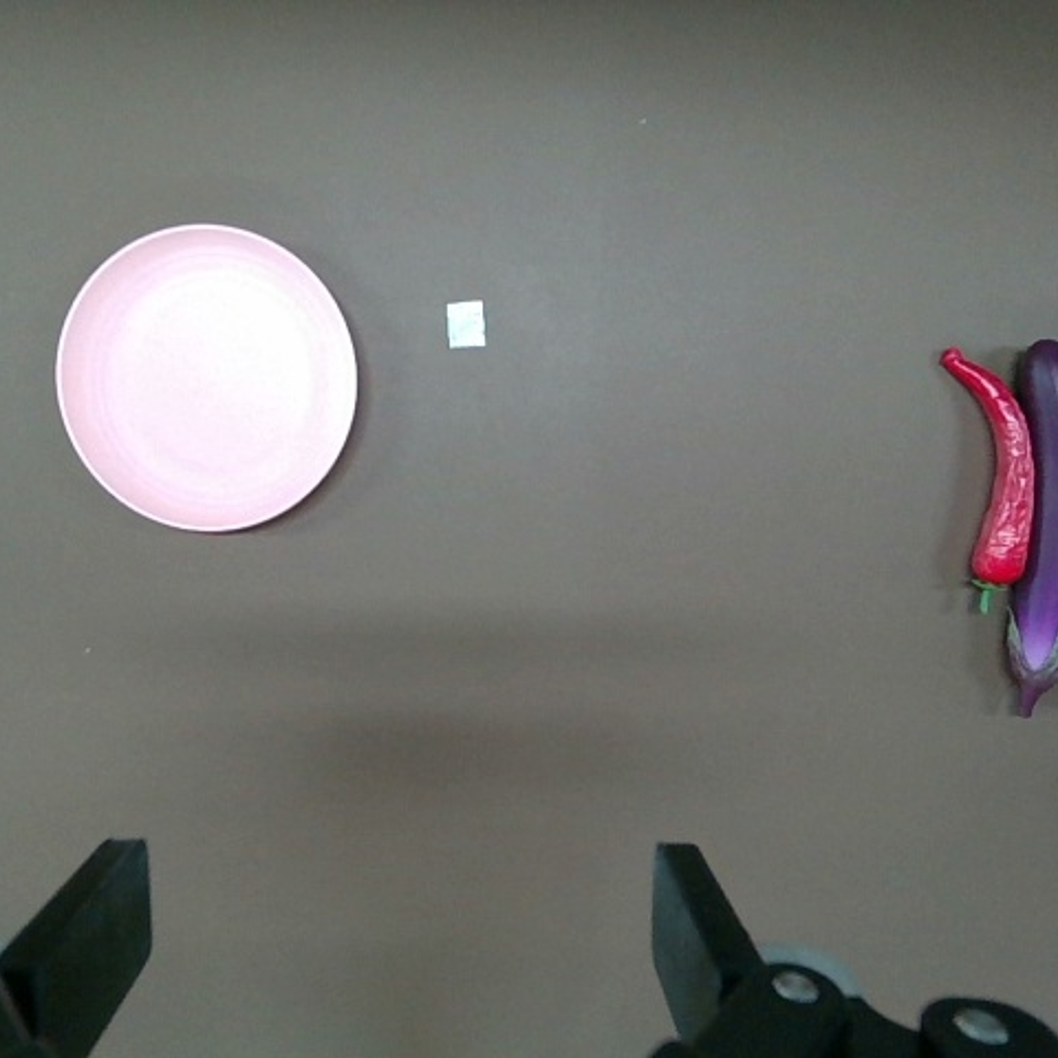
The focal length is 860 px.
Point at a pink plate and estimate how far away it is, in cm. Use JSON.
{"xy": [203, 364], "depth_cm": 57.2}
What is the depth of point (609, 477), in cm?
57.9
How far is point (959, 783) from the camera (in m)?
0.594
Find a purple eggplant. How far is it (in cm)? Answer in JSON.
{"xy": [1052, 386], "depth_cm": 54.0}
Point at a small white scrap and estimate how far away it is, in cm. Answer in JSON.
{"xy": [463, 314], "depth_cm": 57.0}
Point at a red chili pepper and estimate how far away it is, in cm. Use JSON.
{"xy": [1003, 545], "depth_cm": 55.3}
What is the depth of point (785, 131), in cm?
55.3
